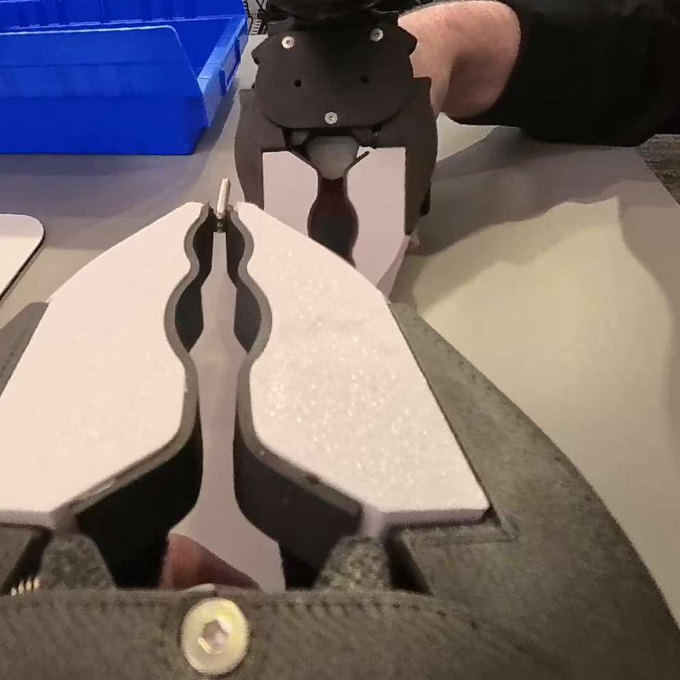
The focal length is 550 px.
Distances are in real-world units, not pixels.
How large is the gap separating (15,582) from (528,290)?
0.290m

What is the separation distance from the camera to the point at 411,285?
30.9cm

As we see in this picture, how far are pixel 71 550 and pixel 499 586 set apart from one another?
4.5 centimetres

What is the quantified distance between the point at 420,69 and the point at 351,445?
0.272 meters

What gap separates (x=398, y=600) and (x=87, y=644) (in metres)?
0.029

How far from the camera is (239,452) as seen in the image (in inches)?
3.03

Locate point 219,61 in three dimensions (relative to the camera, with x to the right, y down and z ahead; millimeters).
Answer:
(-96, -224, 406)

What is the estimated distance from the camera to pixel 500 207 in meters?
0.362

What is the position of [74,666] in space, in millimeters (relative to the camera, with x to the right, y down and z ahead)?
(-23, 28, 48)

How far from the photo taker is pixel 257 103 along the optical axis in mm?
246

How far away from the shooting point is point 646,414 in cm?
26.3

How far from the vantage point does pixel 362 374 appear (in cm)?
8.5

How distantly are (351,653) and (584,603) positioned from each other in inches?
1.03

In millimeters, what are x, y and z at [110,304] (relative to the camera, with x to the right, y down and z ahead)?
(-39, -6, 87)

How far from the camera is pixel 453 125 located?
0.440m

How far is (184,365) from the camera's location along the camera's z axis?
8.0cm

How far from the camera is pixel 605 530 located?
0.073m
